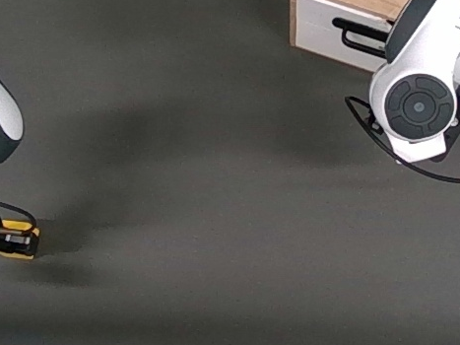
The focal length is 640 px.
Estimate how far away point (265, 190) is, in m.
1.07
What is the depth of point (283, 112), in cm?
111.4
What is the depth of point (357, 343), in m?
0.98
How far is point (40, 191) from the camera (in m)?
1.08
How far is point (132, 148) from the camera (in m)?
1.10
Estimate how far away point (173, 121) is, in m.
1.12
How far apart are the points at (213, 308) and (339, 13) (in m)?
0.49
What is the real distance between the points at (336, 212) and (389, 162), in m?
0.12
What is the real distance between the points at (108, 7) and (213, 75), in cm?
24.3
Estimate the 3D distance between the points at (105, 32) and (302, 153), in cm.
43.0
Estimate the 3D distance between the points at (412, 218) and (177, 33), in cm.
52.4
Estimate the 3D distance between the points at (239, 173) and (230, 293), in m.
0.20
